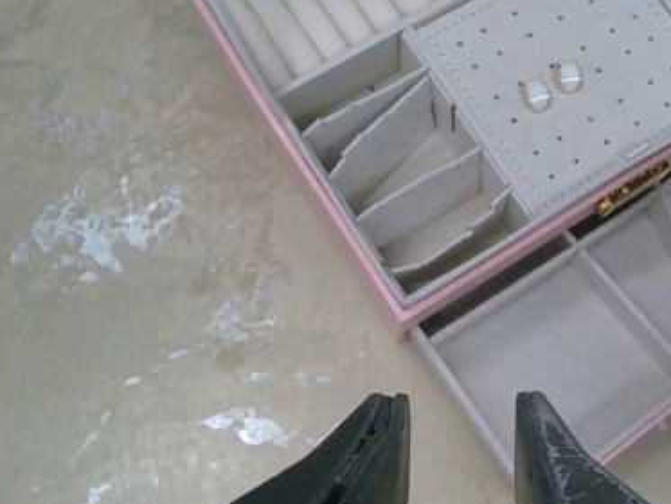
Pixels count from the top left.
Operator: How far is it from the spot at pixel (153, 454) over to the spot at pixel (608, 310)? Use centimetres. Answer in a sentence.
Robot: The straight-line distance between the spot at pixel (153, 454) and the spot at pixel (608, 310) is 22.3 centimeters.
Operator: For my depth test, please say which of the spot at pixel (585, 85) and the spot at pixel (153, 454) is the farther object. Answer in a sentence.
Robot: In terms of distance to the camera, between the spot at pixel (585, 85) and the spot at pixel (153, 454) the larger belongs to the spot at pixel (153, 454).
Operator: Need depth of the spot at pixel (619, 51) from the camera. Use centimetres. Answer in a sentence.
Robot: Relative to the camera, the spot at pixel (619, 51) sits at a depth of 31.7 centimeters.
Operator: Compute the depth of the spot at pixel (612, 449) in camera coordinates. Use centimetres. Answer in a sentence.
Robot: Seen from the camera, the spot at pixel (612, 449) lies at a depth of 34.2 centimeters.
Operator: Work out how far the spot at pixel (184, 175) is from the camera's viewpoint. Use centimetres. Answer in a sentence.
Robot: Relative to the camera, the spot at pixel (184, 175) sits at a depth of 39.4 centimeters.
